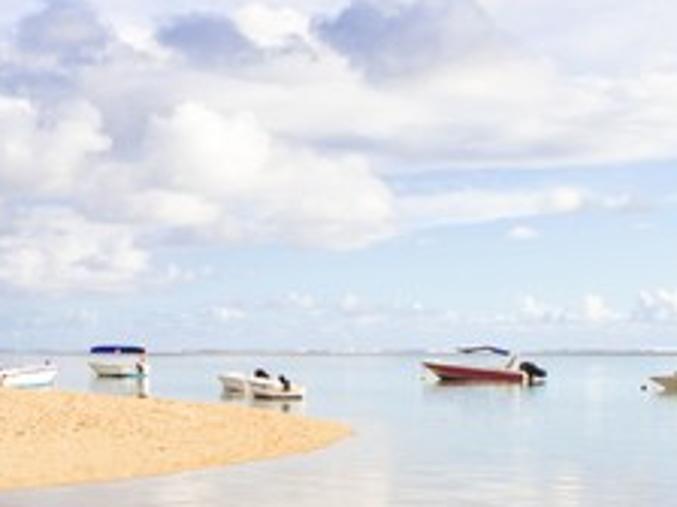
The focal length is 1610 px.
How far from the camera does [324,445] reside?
123 feet

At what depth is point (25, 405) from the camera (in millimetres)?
40177

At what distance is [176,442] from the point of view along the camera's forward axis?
34047 mm

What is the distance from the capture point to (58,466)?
27429mm

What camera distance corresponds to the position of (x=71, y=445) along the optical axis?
31409mm

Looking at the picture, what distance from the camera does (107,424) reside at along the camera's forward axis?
36385mm

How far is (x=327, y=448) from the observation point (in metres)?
36.6

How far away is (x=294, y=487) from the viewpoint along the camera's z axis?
2574cm
